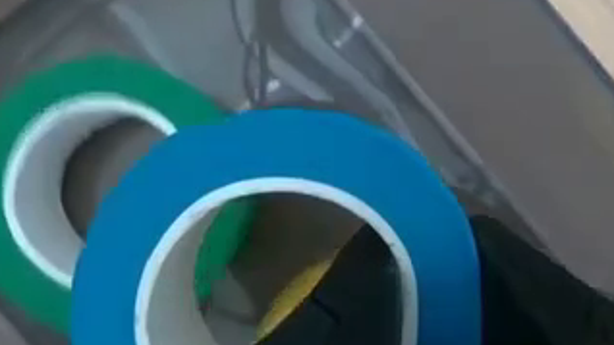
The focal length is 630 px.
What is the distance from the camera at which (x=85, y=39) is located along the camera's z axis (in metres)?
0.172

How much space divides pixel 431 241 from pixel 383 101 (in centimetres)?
8.9

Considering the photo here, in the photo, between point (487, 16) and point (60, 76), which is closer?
point (60, 76)

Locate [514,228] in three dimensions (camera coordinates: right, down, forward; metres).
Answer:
(0.059, 0.016, 0.173)

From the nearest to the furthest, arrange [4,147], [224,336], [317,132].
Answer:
[317,132]
[4,147]
[224,336]

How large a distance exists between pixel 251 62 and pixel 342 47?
0.084 ft

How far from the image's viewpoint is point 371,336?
0.213 ft

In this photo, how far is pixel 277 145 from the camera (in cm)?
9.2

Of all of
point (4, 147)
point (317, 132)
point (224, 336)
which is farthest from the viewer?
point (224, 336)

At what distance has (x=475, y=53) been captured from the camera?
0.561 ft

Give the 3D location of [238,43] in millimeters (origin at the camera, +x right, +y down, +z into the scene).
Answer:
(-18, -36, 172)

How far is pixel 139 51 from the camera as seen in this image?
173 mm

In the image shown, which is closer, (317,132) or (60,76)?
(317,132)

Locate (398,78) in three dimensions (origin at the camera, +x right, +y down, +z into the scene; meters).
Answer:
(0.026, -0.027, 0.172)

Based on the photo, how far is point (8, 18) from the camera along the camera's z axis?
172 millimetres

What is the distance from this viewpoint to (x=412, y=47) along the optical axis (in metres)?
0.171

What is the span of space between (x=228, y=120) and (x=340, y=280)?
0.099 ft

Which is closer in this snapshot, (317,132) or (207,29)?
(317,132)

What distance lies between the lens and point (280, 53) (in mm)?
172

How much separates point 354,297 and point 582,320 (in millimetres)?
25

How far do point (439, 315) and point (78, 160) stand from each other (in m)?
0.118

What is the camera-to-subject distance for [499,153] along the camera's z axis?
0.171 meters
